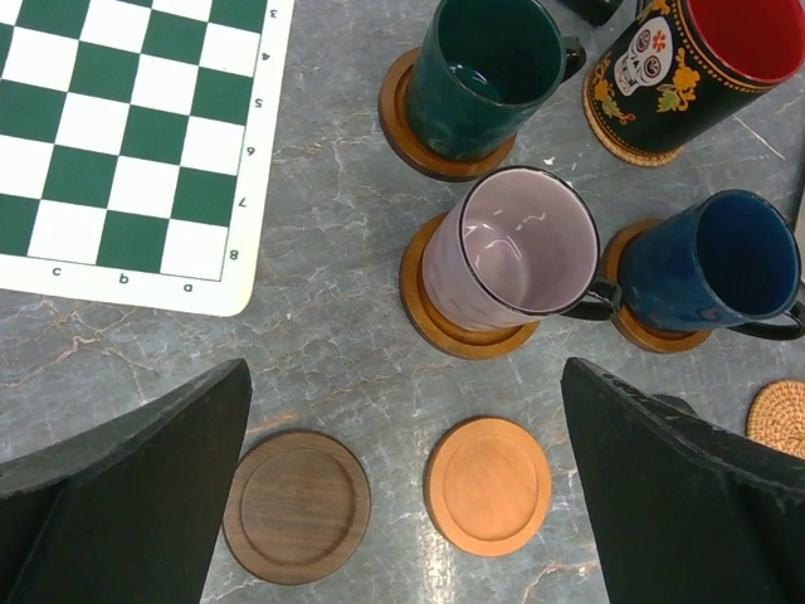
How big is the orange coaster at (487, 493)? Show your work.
Actual span ≈ 8.8 cm
Edges: (488, 418), (488, 555)
Span in pixels = 555 - 418 = 137 px
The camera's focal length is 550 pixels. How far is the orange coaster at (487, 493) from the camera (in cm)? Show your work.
Depth = focal length × actual span / span in pixels = 550 × 8.8 / 137 = 35.3 cm
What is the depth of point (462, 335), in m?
0.377
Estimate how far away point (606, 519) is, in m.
0.117
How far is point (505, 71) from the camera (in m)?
0.391
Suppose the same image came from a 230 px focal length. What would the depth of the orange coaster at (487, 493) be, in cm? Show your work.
Depth = focal length × actual span / span in pixels = 230 × 8.8 / 137 = 14.8 cm
